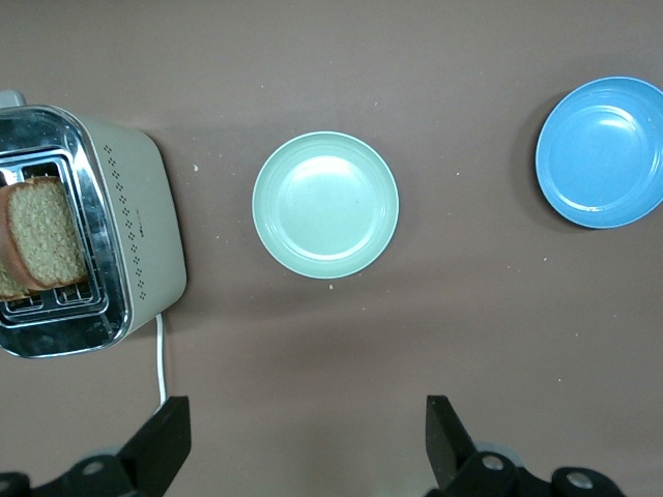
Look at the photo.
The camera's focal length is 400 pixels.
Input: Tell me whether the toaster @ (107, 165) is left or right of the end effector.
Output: left
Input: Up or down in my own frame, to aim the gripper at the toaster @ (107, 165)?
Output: up
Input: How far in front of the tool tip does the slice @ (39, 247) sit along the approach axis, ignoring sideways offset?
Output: roughly 212 millimetres
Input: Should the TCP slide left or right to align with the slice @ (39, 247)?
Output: left
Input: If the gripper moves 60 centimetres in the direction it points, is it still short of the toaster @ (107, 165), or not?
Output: no
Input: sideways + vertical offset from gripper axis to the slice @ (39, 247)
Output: left 266 millimetres, then up 48 millimetres
